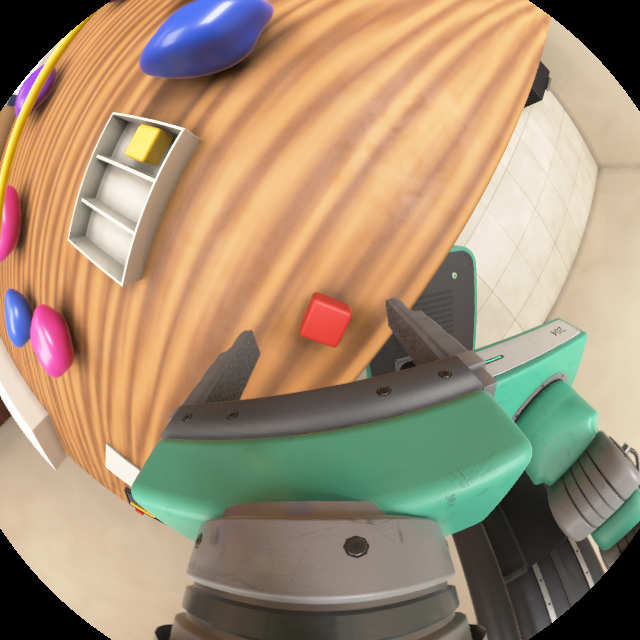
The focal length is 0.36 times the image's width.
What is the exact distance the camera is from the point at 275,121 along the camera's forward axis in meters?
0.15

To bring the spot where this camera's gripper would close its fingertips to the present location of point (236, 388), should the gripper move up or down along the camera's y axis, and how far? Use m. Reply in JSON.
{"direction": "down", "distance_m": 0.036}

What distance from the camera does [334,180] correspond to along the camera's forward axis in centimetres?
17.1

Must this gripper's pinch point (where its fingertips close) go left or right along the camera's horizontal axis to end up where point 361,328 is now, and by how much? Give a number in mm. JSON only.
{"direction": "right", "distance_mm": 40}

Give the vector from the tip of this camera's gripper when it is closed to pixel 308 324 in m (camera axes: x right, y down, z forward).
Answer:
(-0.010, -0.003, 0.002)

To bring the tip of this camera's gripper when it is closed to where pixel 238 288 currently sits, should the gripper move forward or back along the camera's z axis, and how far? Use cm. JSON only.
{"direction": "forward", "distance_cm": 1.9}

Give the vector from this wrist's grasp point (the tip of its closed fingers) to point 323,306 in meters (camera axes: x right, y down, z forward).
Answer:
(0.003, -0.017, -0.003)

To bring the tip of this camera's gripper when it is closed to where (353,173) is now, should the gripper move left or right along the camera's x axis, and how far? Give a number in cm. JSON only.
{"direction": "right", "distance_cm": 2.9}

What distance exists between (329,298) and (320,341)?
0.124 ft

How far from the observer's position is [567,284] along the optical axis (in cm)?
88.5

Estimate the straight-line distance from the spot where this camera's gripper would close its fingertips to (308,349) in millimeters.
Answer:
49

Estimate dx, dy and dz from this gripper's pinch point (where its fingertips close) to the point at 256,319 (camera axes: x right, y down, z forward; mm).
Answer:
(-61, -7, 30)

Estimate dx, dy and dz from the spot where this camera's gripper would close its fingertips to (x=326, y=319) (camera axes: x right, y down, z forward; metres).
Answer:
(0.005, -0.007, 0.000)

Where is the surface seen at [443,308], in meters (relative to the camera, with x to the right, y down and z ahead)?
(0.430, -0.040, 0.721)

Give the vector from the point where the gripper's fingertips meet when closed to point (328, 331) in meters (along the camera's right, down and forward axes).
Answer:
(0.007, 0.003, 0.004)

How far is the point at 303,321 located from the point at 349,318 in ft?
0.12

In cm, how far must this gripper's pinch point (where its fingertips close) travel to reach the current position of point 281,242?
8.2

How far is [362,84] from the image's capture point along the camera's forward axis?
0.435 feet

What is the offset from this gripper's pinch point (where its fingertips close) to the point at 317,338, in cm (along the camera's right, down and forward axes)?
(-0.2, 0.9, 0.6)

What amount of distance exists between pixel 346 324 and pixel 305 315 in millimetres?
34
